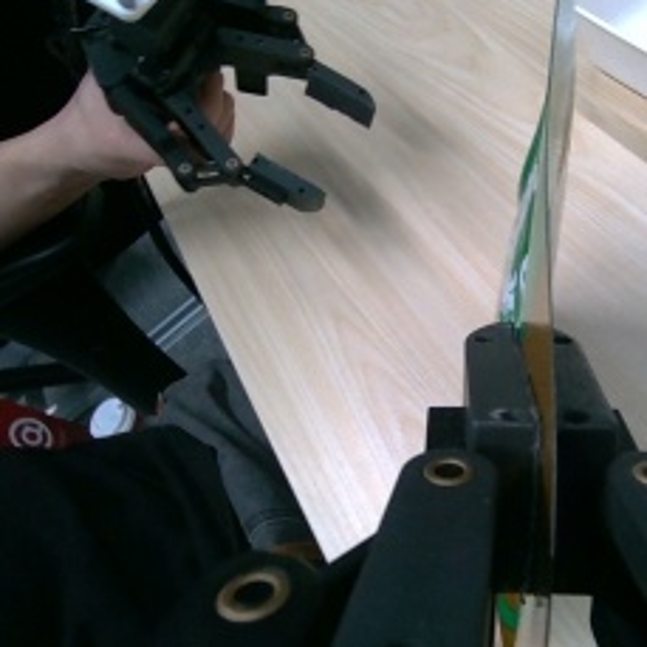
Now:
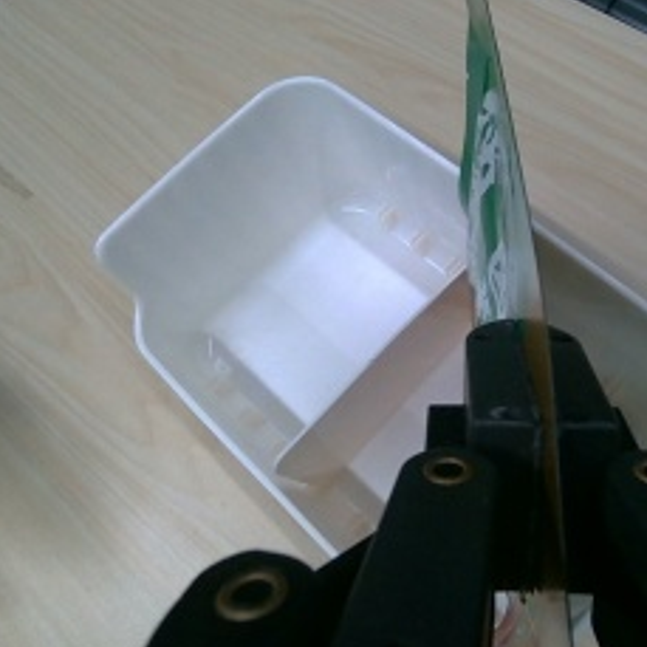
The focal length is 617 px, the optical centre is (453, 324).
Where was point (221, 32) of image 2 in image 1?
out of view
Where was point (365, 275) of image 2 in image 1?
out of view
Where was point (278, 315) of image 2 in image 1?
out of view
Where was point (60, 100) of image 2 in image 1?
out of view
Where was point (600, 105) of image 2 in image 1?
out of view
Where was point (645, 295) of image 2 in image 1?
out of view
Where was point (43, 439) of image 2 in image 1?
[453, 125]
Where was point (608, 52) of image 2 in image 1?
out of view
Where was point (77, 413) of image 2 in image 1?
[481, 107]
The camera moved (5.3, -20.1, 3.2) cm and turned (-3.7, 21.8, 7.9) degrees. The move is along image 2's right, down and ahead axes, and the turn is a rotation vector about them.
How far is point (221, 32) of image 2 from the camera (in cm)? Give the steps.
Match in image 1: out of view, so can't triangulate
Estimated depth ≈ 40.8 cm
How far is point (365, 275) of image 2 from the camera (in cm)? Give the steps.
Match in image 1: out of view, so can't triangulate
Estimated depth ≈ 33.2 cm
